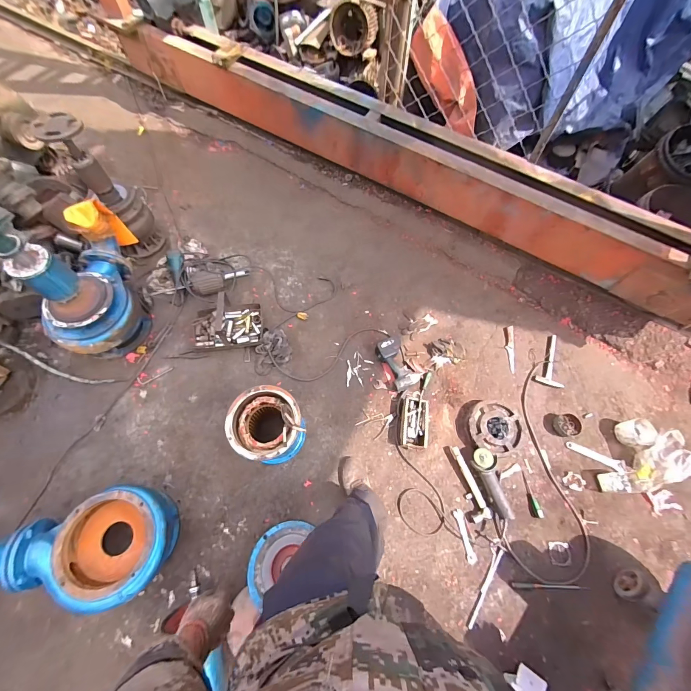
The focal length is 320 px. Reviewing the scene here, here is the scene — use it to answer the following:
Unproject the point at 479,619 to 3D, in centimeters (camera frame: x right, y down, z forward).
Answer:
(48.2, 98.5, 116.6)

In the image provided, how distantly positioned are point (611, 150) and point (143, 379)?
285.0cm

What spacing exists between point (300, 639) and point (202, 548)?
997mm

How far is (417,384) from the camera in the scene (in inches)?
59.67

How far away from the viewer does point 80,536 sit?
3.545 ft

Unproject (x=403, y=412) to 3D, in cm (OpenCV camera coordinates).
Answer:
(25.4, 29.4, 141.8)

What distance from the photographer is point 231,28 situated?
2057 millimetres

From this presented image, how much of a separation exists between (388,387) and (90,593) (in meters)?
1.231

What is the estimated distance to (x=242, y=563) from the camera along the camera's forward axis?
3.982 feet

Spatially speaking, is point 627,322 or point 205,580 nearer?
point 205,580

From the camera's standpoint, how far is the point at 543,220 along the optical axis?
1.434 metres

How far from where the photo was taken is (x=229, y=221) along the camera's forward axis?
183.2cm

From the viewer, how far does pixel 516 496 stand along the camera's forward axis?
1.328 meters

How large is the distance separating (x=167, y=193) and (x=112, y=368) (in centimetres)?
104.1

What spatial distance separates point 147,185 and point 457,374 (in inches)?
78.39

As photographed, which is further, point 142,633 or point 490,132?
point 490,132

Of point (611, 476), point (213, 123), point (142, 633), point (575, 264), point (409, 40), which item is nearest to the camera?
point (142, 633)

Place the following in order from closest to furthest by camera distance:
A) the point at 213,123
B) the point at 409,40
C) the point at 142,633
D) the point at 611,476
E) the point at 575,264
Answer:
the point at 142,633, the point at 611,476, the point at 575,264, the point at 409,40, the point at 213,123

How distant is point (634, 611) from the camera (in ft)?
3.713

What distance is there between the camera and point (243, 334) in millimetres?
1495

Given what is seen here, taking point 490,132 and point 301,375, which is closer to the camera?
point 301,375

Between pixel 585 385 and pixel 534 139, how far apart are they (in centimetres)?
136.6

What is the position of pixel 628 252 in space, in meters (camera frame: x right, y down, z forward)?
(1.136, -0.372, 1.301)
